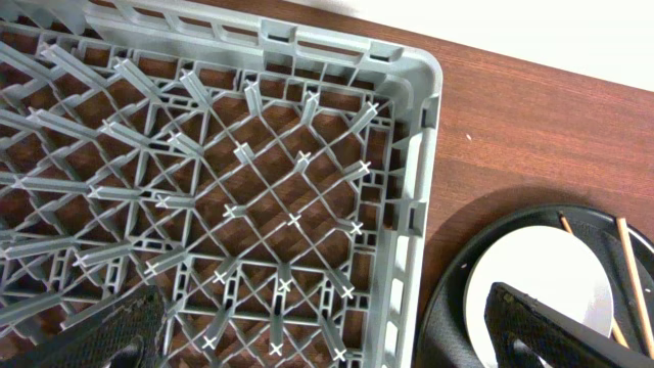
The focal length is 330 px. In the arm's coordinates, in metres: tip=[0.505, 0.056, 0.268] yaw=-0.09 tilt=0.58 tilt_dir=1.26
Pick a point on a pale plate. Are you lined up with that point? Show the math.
Pale plate: pixel (539, 260)
Spot straight below the gripper: (291, 241)
Error right in the picture ≈ 0.294 m
Error up in the picture ≈ -0.023 m
Picture right, in the arm's axes = (cos(yaw), sin(yaw)) = (cos(-0.09), sin(-0.09)) = (0.996, -0.090)
Picture up, in the arm's axes = (-sin(yaw), cos(yaw)) = (0.090, 0.996)
Move = error right * picture right + error up * picture up = 0.294 * (0.996, -0.090) + (-0.023) * (0.090, 0.996) = (0.291, -0.049) m
New position = tip + move = (0.505, 0.056) + (0.291, -0.049) = (0.796, 0.007) m
Distance to move = sqrt(0.291^2 + (-0.049)^2) = 0.295 m
Lined up (within 0.02 m)? 0.295 >= 0.02, so no
